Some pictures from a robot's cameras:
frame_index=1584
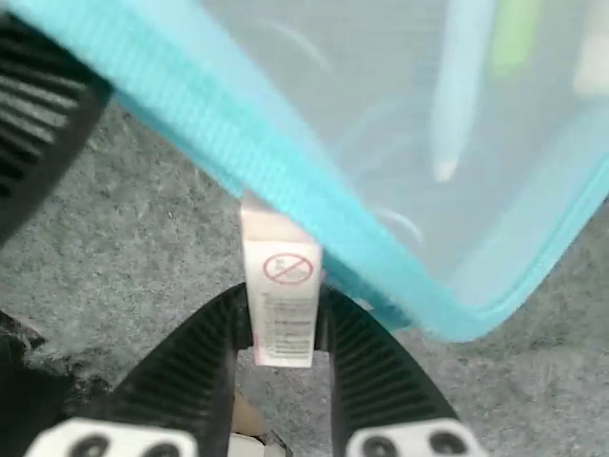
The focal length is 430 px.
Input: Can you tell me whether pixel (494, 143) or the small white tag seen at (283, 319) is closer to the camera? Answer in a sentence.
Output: Of pixel (494, 143) and the small white tag seen at (283, 319), the lower depth value goes to the small white tag seen at (283, 319).
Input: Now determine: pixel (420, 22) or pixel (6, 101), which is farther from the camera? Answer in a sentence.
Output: From the camera's viewpoint, the farther of pixel (420, 22) and pixel (6, 101) is pixel (420, 22).
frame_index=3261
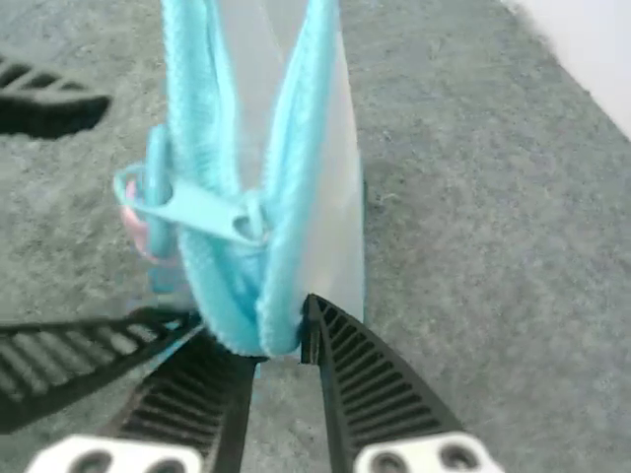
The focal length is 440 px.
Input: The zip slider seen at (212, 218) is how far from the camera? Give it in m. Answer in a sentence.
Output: In camera coordinates, the zip slider seen at (212, 218) has a depth of 0.088 m.
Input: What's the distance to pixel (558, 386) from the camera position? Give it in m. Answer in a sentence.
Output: Pixel (558, 386) sits 0.311 m from the camera.
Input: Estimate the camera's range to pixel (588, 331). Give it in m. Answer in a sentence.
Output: The photo places pixel (588, 331) at a depth of 0.326 m.
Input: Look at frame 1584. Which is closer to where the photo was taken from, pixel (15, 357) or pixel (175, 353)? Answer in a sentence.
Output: Of pixel (15, 357) and pixel (175, 353), the shallower in depth is pixel (175, 353).
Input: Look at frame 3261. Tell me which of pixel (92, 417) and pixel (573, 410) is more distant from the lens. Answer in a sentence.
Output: Of pixel (92, 417) and pixel (573, 410), the one sitting further away is pixel (573, 410).
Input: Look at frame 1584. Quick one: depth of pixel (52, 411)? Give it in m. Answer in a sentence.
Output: Along the camera's viewing axis, pixel (52, 411) is 0.234 m out.
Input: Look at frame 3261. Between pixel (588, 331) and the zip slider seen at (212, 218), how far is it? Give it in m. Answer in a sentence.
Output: The Euclidean distance from the zip slider seen at (212, 218) to pixel (588, 331) measures 0.329 m.
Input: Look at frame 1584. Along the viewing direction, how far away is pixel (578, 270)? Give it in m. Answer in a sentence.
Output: Measured from the camera, pixel (578, 270) is 0.212 m away.
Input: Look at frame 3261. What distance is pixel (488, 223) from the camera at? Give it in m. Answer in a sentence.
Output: Measured from the camera, pixel (488, 223) is 0.325 m away.
